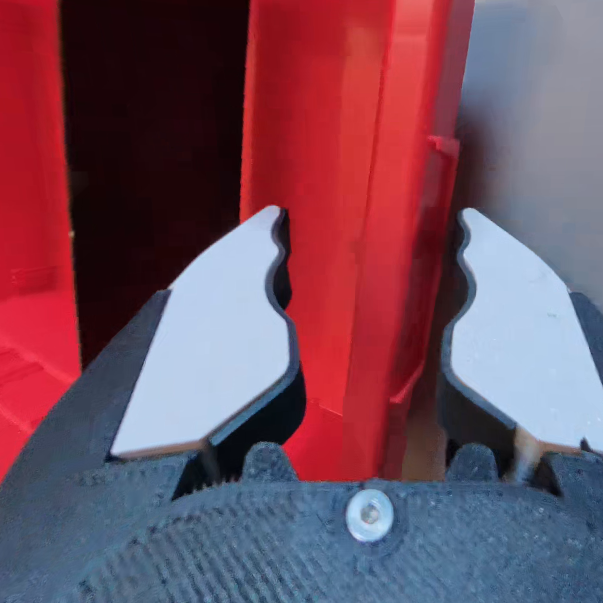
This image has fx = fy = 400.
Tell me the distance from the camera to the black divider at (152, 97). It's about 0.137 m away.
Determine the additional camera distance of the surface at (31, 19) over the surface at (296, 100). The surface at (31, 19) is 0.089 m farther back.
What's the z-distance of the surface at (444, 7) from the camera? 0.080 m or so.
is the surface at (148, 149) further away than 0.08 m from cam
Write 1 for yes and 0 for no. 1
Is the surface at (29, 231) more distant from the camera than 0.17 m? Write 1 for yes and 0 for no. 1
Has the surface at (20, 257) got more than 0.13 m of space between it and the camera? Write 1 for yes and 0 for no. 1
